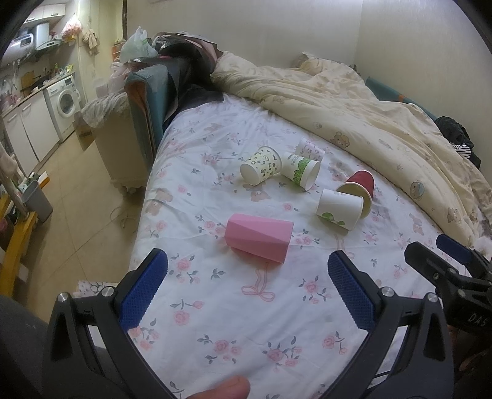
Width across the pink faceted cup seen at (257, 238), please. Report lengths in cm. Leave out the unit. 5.7
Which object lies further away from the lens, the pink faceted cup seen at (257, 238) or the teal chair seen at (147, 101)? teal chair
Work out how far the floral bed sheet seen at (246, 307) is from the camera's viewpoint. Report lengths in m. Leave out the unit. 0.228
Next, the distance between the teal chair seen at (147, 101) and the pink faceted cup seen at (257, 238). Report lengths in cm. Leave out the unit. 43.3
